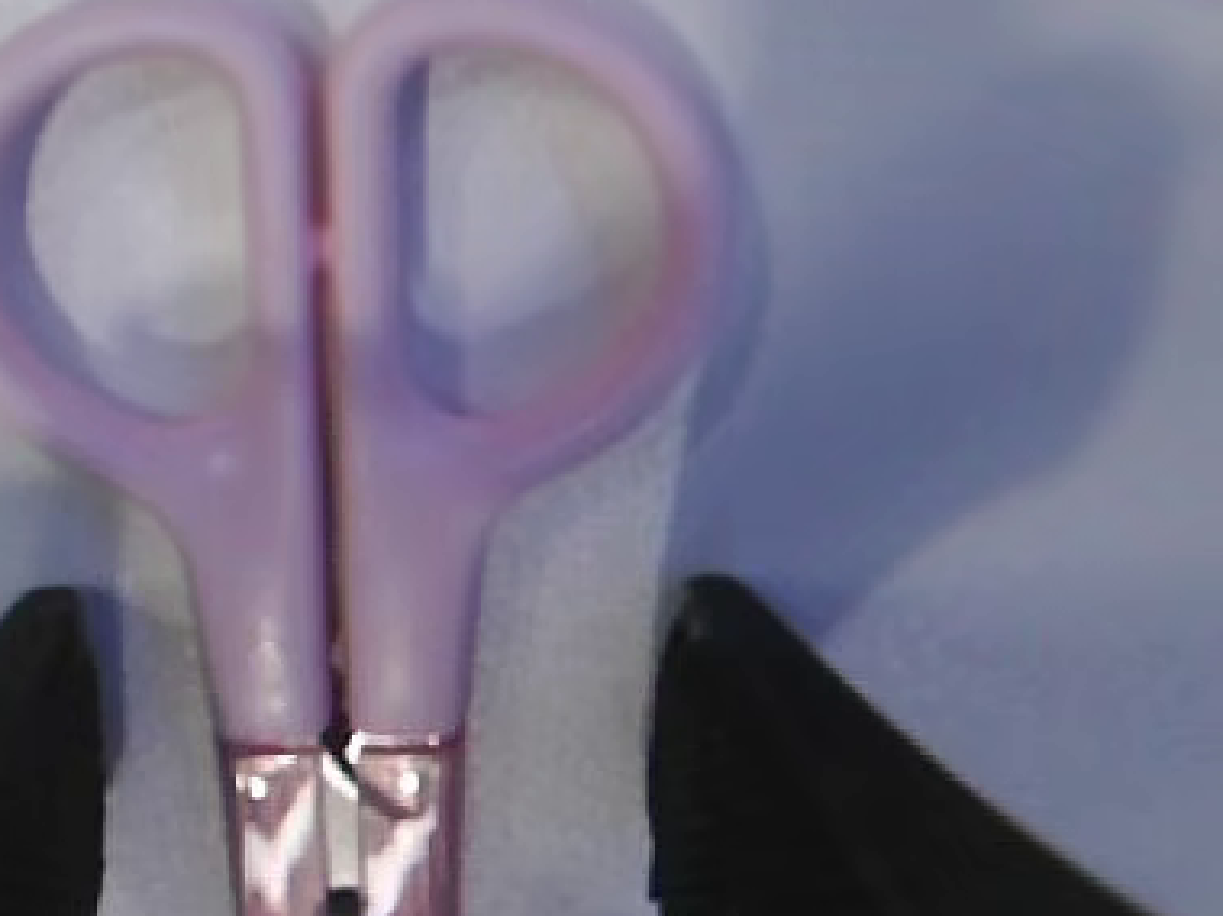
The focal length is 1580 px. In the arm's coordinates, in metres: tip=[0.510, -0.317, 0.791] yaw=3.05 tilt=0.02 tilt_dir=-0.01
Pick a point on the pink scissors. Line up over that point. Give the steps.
Pink scissors: at (330, 391)
Spot straight below the gripper: (370, 630)
Offset right in the image ≈ -0.002 m
Offset up in the image ≈ 0.022 m
Image right, in the arm's axes = (cos(yaw), sin(yaw)) = (cos(3.05), sin(3.05)) = (-0.996, 0.091)
Image up, in the arm's axes = (-sin(yaw), cos(yaw)) = (-0.091, -0.996)
Move = offset right × image right + offset up × image up = -0.002 × (-0.996, 0.091) + 0.022 × (-0.091, -0.996) = (0.000, -0.022) m
New position = tip + move = (0.510, -0.317) + (0.000, -0.022) = (0.510, -0.339) m
Distance to move = √(0.000² + (-0.022)²) = 0.022 m
Already lined up (within 0.02 m)? 0.022 ≥ 0.02, so no
